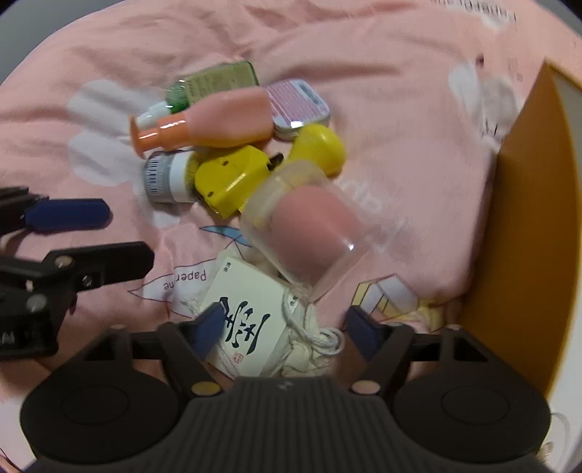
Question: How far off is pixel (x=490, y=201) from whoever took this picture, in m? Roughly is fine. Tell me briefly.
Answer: About 0.17 metres.

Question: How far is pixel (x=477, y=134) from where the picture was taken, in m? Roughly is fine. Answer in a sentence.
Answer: The depth is 0.16 metres.

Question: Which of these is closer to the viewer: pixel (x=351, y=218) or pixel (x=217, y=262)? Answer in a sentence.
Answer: It looks like pixel (x=351, y=218) is nearer.

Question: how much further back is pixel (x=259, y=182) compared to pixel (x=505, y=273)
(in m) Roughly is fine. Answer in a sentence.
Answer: Pixel (x=259, y=182) sits 0.07 metres further back.

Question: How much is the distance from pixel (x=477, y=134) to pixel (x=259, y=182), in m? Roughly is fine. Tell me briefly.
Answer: 0.18 metres or so.

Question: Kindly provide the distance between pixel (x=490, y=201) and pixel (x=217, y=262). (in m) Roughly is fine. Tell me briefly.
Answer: Roughly 0.21 metres in a straight line.

